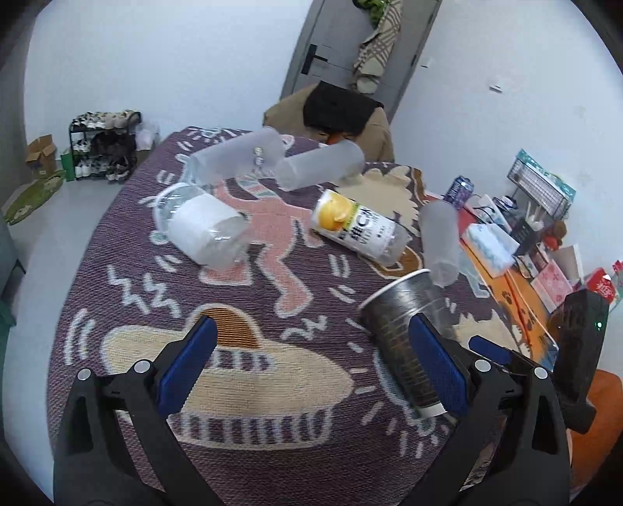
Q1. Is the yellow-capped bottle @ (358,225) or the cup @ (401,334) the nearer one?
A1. the cup

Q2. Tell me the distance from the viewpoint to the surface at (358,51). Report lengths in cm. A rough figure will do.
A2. I'd say 124 centimeters.

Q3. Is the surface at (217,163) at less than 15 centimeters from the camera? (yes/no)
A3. no

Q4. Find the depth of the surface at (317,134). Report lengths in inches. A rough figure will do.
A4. 39 inches.

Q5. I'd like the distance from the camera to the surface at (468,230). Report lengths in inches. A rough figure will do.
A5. It's about 20 inches away.

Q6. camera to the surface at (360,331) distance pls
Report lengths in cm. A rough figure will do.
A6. It's roughly 25 centimeters from the lens.

